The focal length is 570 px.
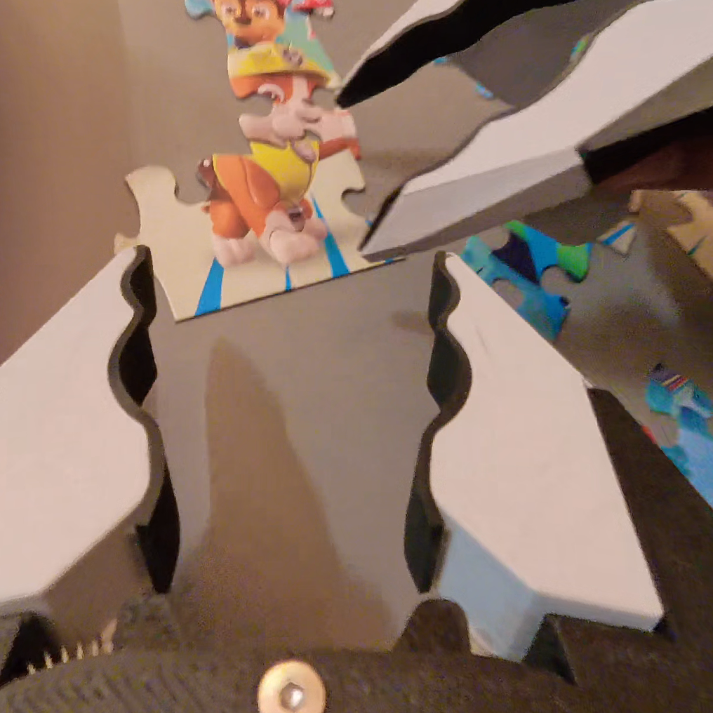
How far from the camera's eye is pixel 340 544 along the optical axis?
0.550 feet

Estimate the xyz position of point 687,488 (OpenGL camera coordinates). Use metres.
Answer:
(0.043, -0.017, -0.081)

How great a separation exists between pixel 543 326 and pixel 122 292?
159 millimetres

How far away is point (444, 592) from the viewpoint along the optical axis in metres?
0.079

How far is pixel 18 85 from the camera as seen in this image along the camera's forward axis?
0.189 m

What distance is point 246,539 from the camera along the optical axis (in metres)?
0.160

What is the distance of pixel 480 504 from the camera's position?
76mm

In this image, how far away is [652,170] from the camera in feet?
0.486

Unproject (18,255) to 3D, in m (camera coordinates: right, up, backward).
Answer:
(-0.108, 0.033, -0.168)

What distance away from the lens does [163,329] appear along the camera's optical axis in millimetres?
174

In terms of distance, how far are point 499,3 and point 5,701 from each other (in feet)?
0.643

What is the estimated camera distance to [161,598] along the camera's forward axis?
0.061 m

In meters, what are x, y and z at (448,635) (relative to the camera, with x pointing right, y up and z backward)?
(0.009, -0.028, -0.062)

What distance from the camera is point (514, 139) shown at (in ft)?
0.458
